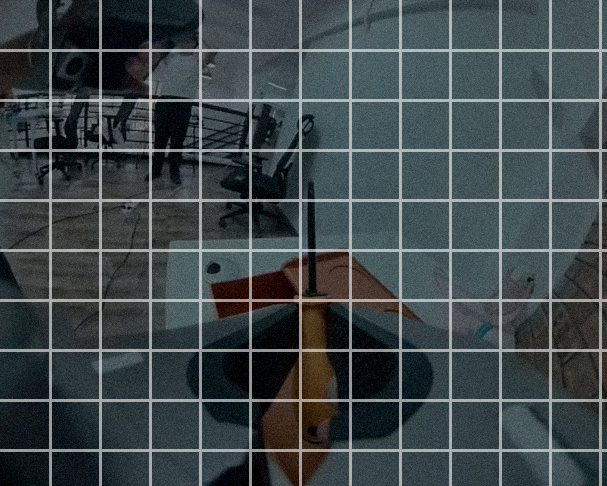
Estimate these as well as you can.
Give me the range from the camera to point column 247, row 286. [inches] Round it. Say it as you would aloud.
Ten inches.

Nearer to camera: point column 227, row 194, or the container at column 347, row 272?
The container at column 347, row 272.

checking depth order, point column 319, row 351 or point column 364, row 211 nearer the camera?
Point column 319, row 351.

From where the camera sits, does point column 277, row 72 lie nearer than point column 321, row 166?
No.

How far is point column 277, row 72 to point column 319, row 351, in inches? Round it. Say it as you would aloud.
One hundred eighty inches.

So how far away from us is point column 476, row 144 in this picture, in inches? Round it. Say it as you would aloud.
Twenty inches.

